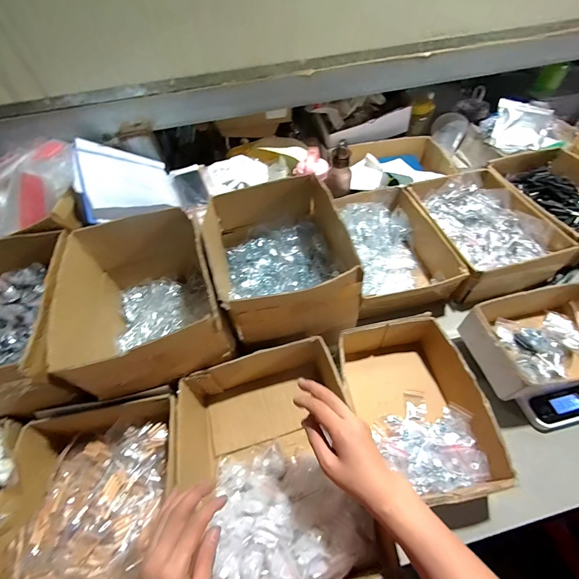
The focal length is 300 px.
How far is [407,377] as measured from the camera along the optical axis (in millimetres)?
622

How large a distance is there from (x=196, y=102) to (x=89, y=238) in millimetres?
432

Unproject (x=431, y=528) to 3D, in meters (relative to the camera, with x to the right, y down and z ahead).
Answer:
(0.158, 0.265, 0.328)

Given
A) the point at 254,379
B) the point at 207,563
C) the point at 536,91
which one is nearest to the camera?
the point at 207,563

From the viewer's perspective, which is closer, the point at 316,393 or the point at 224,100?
the point at 316,393

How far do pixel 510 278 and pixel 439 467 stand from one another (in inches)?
17.44

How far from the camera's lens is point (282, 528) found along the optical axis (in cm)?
42.8

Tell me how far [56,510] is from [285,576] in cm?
36.1

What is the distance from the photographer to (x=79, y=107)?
2.293 feet

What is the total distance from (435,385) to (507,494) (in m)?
0.21

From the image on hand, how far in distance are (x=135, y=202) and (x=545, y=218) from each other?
37.86 inches

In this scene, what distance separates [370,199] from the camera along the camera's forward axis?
2.624 ft

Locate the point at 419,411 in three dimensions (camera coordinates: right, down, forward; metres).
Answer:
(0.255, 0.240, 0.581)

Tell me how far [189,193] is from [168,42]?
1.040ft

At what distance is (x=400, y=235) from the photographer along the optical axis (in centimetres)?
80.5

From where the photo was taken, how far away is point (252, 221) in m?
0.74

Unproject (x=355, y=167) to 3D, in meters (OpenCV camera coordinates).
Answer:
(0.216, -0.399, 0.965)

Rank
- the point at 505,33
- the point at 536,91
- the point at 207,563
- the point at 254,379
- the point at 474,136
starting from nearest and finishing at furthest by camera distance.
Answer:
the point at 207,563, the point at 254,379, the point at 505,33, the point at 474,136, the point at 536,91

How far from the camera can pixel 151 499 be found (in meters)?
0.47

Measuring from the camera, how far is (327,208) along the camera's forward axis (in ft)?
2.02

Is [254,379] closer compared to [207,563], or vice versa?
[207,563]

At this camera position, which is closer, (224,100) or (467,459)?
(467,459)

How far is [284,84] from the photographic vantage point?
2.513 ft
